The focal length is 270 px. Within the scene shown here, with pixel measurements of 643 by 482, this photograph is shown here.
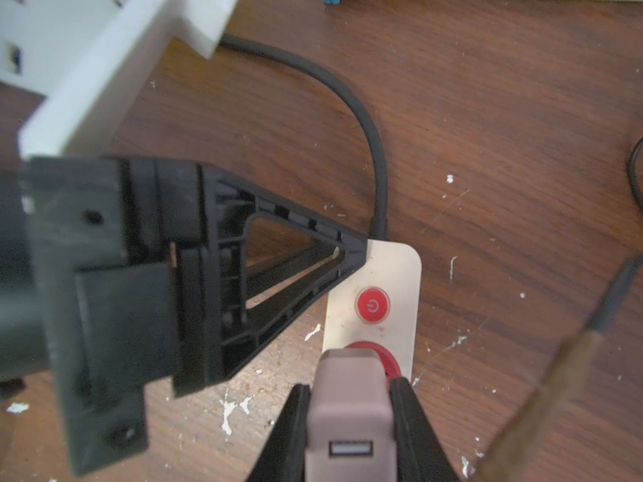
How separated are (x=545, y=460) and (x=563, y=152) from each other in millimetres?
161

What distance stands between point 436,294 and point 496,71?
12.6cm

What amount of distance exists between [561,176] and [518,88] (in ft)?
0.175

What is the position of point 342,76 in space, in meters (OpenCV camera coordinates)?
(0.014, -0.091, 0.161)

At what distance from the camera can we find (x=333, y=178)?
0.160m

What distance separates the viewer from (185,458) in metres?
0.166

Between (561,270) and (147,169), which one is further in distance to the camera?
(561,270)

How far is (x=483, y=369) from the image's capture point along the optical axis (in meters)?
0.146

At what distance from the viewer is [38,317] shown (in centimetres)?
7.1

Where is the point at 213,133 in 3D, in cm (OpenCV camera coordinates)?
(-6.4, -6.1, 17.1)

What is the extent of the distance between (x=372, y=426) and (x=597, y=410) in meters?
0.160

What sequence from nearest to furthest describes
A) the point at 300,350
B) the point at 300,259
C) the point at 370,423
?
the point at 370,423
the point at 300,259
the point at 300,350

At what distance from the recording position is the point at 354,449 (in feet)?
0.231

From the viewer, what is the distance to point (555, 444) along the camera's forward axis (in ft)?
0.460

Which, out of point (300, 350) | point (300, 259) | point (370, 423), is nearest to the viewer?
point (370, 423)

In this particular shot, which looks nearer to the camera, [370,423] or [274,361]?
[370,423]

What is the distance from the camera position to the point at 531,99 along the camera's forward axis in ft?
0.484

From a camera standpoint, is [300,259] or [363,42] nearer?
[300,259]

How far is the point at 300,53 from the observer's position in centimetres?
16.5

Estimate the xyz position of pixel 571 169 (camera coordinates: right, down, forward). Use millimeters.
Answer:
(141, -38, 143)

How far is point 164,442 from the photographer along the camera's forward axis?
16.8cm

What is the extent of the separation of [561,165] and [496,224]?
48mm

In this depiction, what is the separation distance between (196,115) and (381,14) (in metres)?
0.125
